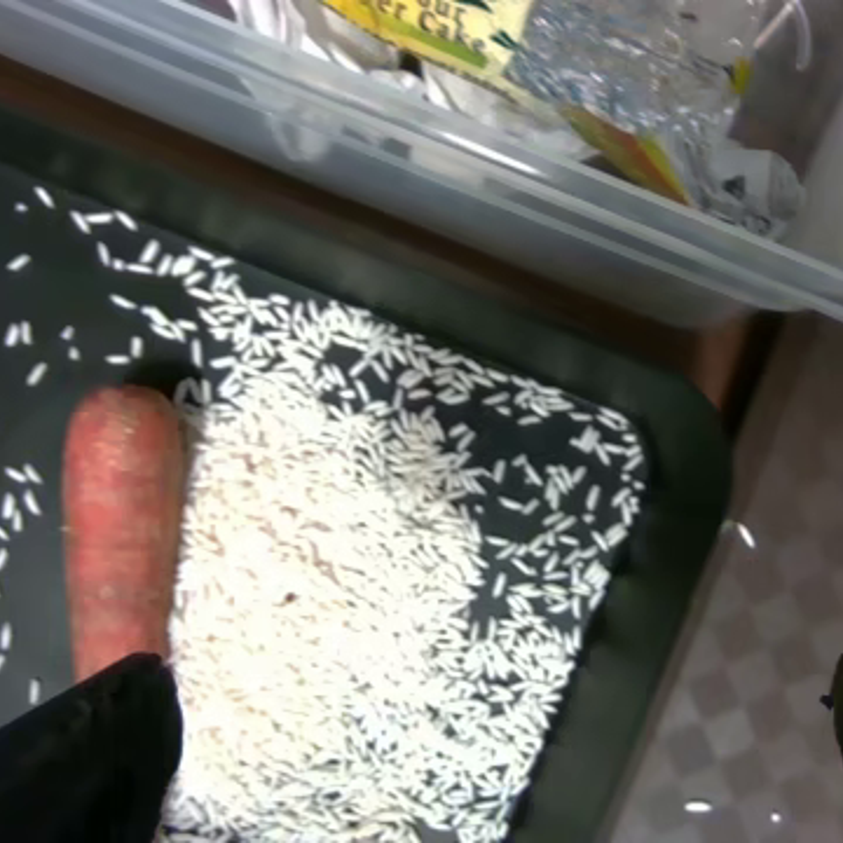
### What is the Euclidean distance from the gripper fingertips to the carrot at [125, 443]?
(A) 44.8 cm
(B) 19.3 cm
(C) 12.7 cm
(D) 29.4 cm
C

